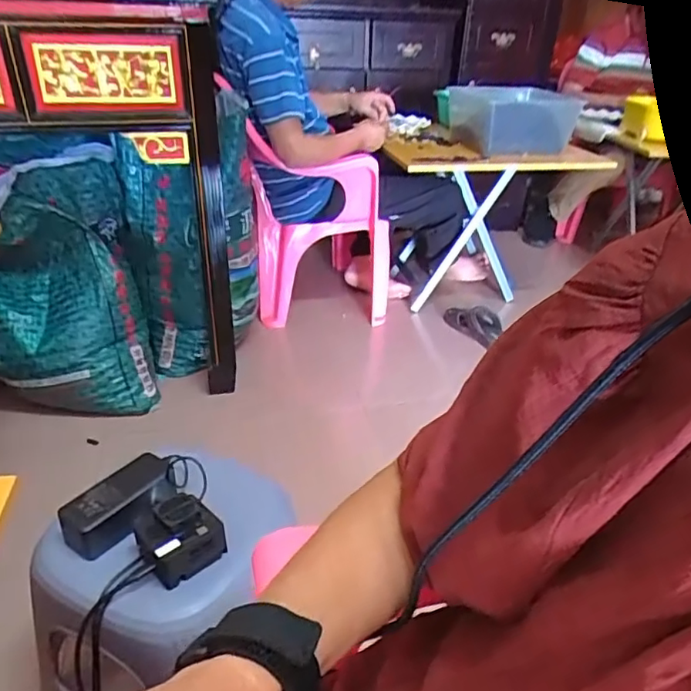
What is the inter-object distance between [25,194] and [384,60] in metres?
1.602

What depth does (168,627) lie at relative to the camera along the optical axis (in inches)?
23.63

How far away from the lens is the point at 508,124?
155.0cm

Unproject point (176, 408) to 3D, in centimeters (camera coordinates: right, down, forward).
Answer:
(-40.8, 15.2, 140.1)

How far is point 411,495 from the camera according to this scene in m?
0.336

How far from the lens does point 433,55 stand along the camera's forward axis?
212.1 cm

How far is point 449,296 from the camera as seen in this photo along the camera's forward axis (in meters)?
2.021

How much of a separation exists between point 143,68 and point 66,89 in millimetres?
137

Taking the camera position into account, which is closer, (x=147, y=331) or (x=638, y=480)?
(x=638, y=480)

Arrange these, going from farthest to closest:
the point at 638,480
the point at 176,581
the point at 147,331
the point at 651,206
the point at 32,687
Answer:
the point at 651,206, the point at 147,331, the point at 32,687, the point at 176,581, the point at 638,480

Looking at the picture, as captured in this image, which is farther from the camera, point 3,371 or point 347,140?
point 347,140

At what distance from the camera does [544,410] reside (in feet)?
0.862

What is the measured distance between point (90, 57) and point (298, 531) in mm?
920

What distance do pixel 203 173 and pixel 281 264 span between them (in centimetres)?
44.6

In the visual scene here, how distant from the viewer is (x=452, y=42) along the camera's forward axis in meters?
2.156

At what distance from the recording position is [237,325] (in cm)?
154.6

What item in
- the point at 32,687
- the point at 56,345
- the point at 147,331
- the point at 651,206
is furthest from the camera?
the point at 651,206

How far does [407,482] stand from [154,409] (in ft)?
3.786

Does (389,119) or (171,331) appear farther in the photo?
(389,119)

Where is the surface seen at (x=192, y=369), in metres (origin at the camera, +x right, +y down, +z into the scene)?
(-0.403, 0.064, 1.529)

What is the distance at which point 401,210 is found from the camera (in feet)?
5.537

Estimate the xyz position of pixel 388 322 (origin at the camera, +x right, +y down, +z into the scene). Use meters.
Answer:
(0.136, -0.072, 1.841)

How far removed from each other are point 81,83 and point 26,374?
596mm
